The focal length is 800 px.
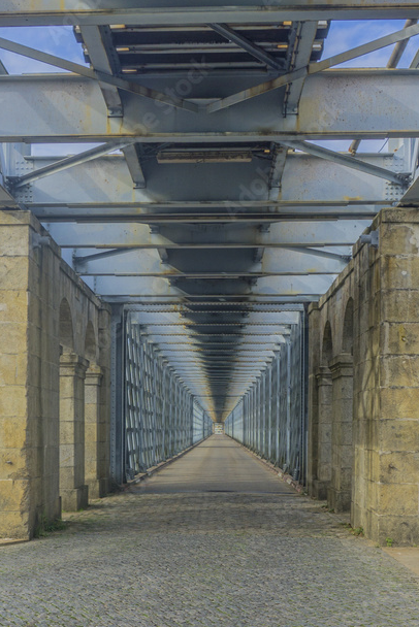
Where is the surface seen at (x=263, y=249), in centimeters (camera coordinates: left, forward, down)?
(-110, 1620, -130)

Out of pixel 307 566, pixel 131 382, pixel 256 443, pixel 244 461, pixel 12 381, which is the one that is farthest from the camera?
pixel 256 443

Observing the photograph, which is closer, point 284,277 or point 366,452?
point 366,452

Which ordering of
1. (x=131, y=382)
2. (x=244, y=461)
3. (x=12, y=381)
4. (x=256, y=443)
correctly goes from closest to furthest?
(x=12, y=381)
(x=131, y=382)
(x=244, y=461)
(x=256, y=443)

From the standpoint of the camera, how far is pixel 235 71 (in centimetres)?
920

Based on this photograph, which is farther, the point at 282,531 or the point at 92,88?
the point at 282,531

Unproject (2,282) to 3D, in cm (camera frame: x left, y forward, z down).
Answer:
(297, 1145, -45)

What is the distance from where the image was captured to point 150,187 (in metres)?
12.1

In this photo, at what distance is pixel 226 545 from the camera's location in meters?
11.0

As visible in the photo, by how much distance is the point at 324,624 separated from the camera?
6.50 metres

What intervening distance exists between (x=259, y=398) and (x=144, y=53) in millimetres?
39316

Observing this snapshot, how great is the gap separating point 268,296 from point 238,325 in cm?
655

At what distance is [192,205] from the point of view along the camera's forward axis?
11.9 meters

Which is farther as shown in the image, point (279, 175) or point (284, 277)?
point (284, 277)

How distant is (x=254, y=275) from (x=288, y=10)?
10.1 meters

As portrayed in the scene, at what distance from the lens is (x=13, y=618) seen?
6.66 m

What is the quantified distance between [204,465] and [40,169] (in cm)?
2680

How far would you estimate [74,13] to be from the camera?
6.60 m

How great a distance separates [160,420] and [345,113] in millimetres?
30361

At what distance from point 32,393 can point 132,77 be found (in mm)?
4757

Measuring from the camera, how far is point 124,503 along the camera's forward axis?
17.5 m

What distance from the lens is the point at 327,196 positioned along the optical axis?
12.0 metres

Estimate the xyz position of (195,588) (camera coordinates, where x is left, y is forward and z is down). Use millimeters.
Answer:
(140, 7983, 2770)
